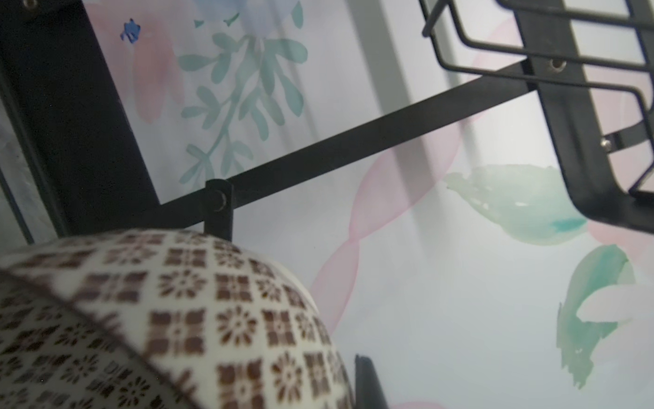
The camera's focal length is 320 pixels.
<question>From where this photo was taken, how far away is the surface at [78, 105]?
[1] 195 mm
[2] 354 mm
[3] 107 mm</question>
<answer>1</answer>
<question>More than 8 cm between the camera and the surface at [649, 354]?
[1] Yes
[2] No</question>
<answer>1</answer>
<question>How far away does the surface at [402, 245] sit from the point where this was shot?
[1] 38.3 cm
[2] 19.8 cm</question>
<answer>2</answer>
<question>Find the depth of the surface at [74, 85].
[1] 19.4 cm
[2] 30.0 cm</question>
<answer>1</answer>
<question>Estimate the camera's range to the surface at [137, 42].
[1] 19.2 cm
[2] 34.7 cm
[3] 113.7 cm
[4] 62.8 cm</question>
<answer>1</answer>
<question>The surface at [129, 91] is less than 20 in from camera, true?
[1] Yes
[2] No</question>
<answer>1</answer>
